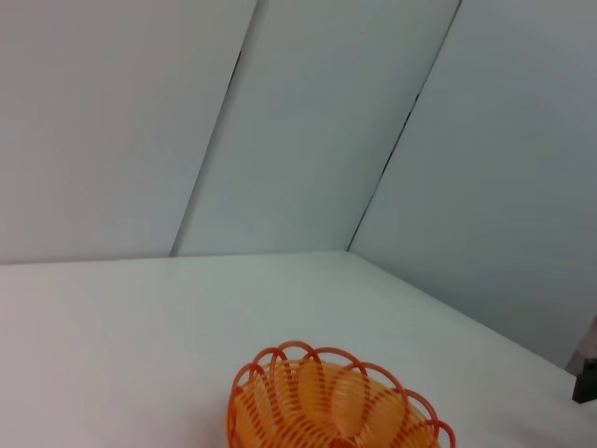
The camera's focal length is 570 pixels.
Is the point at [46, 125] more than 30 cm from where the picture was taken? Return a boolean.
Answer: True
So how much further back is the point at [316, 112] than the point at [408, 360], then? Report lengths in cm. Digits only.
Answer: 9.2
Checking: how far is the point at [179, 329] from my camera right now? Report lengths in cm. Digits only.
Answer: 45.0
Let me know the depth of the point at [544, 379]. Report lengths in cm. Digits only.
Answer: 69.9
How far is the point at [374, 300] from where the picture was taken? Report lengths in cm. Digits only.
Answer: 73.3
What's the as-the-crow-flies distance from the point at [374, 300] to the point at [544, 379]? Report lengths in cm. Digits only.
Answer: 22.3
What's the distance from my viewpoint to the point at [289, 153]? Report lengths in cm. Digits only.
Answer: 66.7
